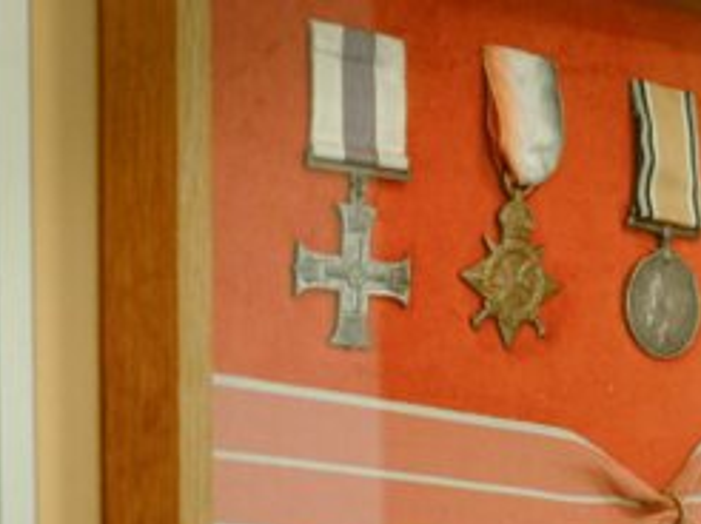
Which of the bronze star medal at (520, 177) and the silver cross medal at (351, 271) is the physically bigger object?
The bronze star medal.
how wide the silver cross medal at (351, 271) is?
Approx. 37 mm.
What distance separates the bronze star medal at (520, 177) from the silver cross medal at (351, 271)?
Approx. 81 mm.
